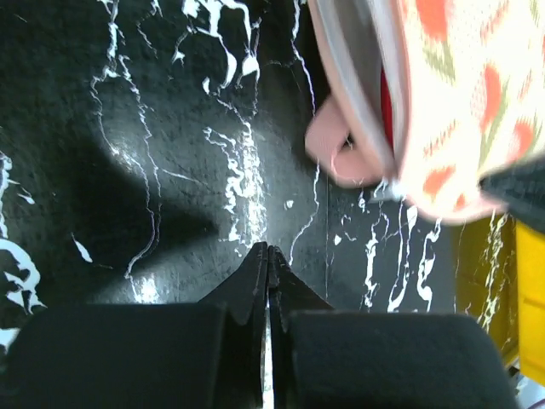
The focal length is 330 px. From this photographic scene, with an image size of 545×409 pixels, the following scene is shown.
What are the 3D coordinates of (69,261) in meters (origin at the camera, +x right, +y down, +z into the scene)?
(-0.080, 0.021, 0.129)

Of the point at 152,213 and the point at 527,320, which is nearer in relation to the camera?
the point at 152,213

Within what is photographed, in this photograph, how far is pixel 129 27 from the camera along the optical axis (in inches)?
4.84

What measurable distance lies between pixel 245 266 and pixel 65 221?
7.3 cm

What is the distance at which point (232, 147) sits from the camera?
15.8cm

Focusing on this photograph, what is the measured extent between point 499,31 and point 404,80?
5.6cm

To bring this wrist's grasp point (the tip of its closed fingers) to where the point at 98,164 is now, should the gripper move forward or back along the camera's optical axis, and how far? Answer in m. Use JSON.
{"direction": "back", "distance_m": 0.022}

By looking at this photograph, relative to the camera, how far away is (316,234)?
202 millimetres

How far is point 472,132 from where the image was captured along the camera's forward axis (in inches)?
6.31

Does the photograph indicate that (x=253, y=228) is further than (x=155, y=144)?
Yes

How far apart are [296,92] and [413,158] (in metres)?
0.07

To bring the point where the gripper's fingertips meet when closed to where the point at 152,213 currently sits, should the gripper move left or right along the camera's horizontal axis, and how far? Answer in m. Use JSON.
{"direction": "left", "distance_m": 0.050}

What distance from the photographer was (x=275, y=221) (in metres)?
0.18

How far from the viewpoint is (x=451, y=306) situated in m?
0.33

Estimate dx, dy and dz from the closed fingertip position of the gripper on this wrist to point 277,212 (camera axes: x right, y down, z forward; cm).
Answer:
(0.4, -1.7, 3.2)

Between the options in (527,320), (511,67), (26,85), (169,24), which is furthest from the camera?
(527,320)

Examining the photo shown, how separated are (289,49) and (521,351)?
0.55 meters

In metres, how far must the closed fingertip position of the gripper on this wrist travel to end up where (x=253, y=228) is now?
0.03

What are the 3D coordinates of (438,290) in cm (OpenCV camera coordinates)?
(15.4, 7.8, 30.9)

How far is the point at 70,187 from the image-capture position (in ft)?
0.41

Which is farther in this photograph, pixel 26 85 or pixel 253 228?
pixel 253 228

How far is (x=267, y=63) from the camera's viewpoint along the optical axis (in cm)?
15.8

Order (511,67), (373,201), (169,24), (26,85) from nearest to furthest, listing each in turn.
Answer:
(26,85) → (169,24) → (511,67) → (373,201)

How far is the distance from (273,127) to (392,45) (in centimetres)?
6.5

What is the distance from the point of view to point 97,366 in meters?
0.03

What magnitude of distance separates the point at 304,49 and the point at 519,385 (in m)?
0.61

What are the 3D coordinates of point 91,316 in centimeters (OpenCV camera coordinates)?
(-1.8, 1.1, 3.3)
